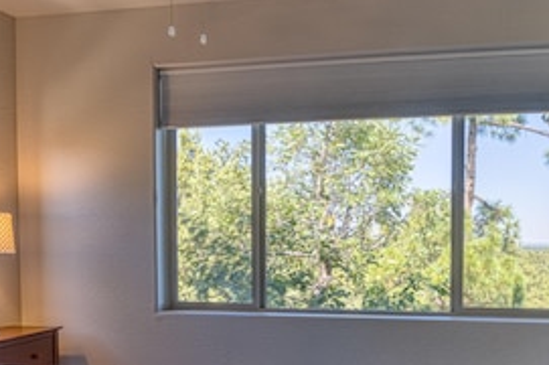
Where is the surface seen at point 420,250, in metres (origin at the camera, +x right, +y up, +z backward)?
(0.85, -0.40, -3.64)

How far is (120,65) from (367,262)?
1937 millimetres

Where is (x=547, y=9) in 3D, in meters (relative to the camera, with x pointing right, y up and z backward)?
(1.46, 0.91, -3.42)

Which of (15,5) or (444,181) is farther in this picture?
(15,5)

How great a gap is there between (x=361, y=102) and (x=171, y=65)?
1206 mm

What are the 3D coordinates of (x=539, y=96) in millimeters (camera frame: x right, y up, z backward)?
(1443, 462, -3437)

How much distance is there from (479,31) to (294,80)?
1.08m

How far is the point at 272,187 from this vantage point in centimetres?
396

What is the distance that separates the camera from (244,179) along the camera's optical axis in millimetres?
4031

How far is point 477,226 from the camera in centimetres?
353

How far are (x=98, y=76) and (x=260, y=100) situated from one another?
1.05 metres

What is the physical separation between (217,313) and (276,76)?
1.46 meters

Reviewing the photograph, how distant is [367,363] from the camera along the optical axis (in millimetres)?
3566

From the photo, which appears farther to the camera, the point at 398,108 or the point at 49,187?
the point at 49,187

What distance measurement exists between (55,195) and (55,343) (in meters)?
0.94

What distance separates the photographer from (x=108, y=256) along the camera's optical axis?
13.7ft

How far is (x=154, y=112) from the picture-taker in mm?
4155

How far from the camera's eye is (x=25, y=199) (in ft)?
14.4

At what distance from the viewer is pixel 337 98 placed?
3.81 m

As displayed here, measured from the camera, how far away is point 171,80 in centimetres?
419
